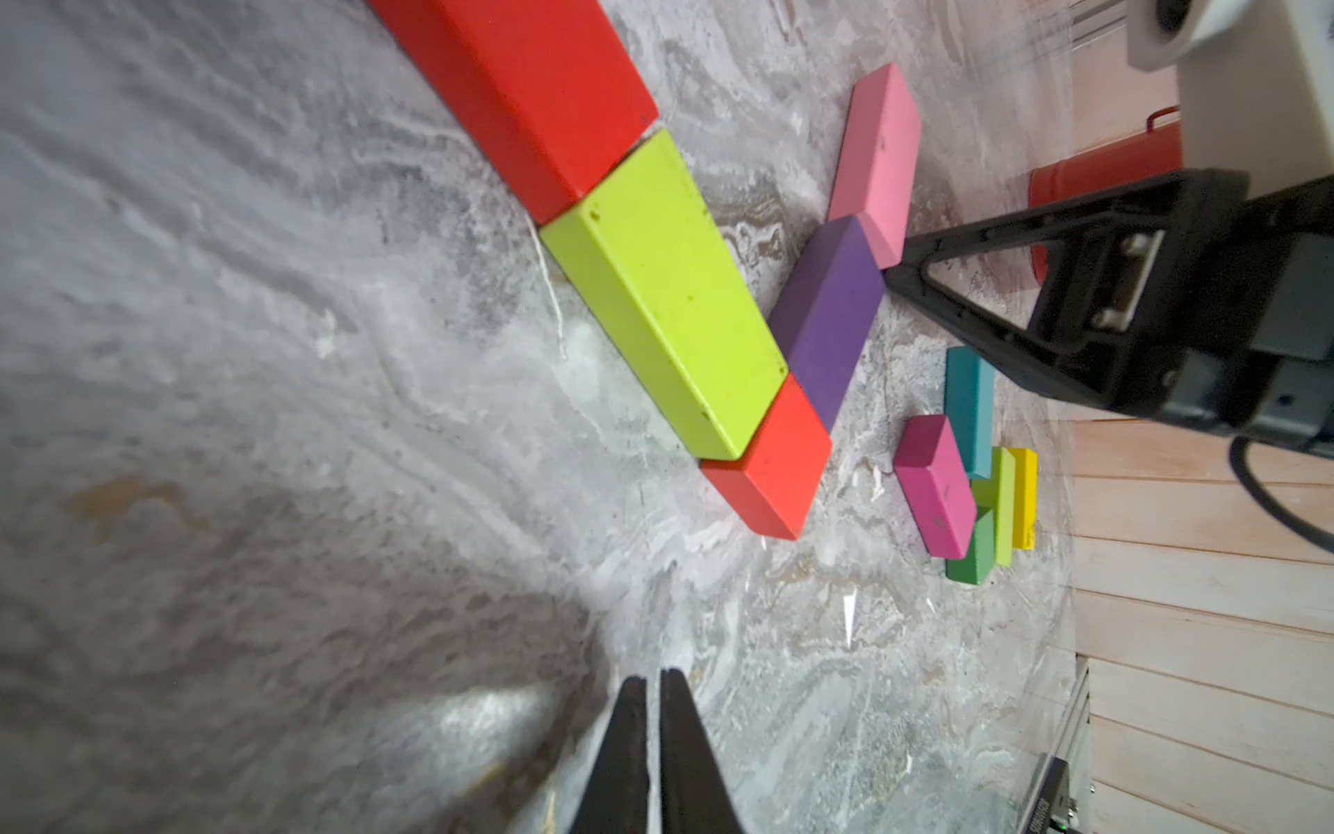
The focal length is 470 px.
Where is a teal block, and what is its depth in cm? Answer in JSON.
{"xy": [970, 377], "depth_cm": 22.7}
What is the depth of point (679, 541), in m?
0.113
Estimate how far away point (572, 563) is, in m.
0.093
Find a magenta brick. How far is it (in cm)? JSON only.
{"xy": [928, 464], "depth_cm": 18.4}
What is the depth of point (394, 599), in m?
0.072
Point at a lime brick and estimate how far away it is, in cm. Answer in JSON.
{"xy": [636, 244], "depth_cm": 8.6}
